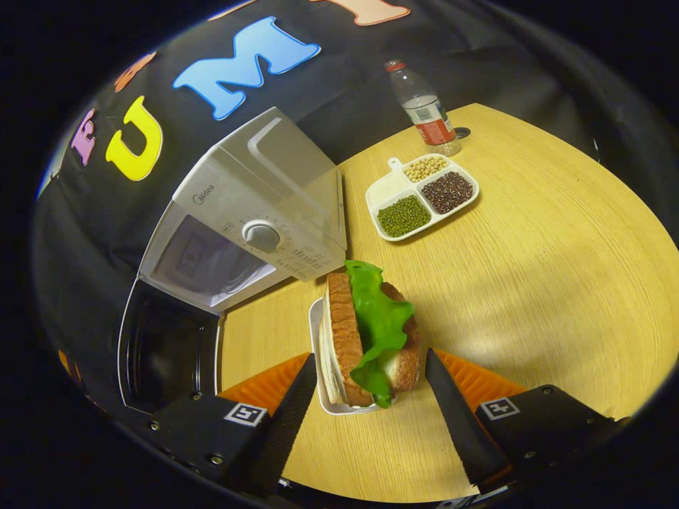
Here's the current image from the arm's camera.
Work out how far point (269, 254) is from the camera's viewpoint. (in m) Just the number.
0.288
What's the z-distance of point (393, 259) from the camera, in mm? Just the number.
286
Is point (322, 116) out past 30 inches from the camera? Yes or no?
No
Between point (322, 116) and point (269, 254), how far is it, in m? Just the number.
0.422
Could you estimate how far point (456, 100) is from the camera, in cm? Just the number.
37.7
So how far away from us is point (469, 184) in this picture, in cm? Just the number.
25.5
